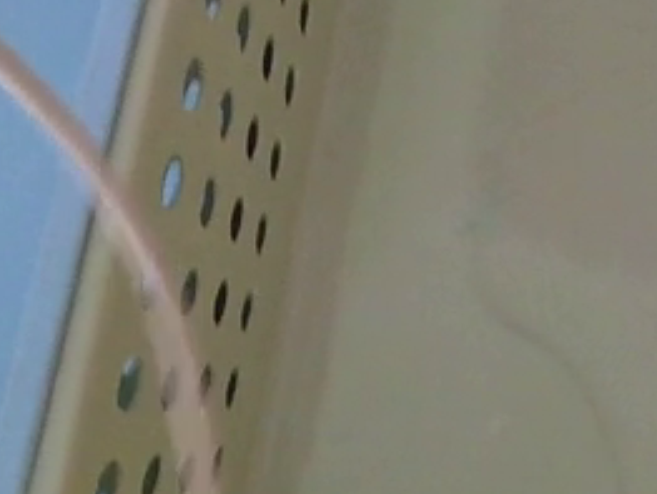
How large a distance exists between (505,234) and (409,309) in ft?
0.081

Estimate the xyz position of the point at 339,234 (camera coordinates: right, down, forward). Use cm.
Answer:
(0.2, -0.3, 20.5)

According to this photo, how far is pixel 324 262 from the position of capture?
0.205m

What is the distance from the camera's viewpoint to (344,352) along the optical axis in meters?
0.202

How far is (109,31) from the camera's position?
0.132 m

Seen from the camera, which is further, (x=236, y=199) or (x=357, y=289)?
(x=357, y=289)

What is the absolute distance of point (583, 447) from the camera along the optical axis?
192 mm

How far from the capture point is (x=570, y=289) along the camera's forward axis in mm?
196

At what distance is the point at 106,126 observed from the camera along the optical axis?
0.130 metres

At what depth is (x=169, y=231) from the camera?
145 millimetres

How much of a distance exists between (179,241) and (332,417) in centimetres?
6.6

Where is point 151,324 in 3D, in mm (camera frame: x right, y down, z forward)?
(-26, 11, 144)

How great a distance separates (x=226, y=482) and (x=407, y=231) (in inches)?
2.44

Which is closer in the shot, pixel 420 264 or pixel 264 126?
pixel 264 126

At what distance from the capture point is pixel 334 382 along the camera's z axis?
0.201 meters

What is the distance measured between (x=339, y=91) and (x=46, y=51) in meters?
0.068

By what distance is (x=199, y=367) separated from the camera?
166mm

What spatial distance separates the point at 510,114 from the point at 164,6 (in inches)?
3.62

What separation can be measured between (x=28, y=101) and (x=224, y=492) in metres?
0.096

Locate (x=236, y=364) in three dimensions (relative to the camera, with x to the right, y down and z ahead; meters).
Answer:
(-0.017, 0.022, 0.185)
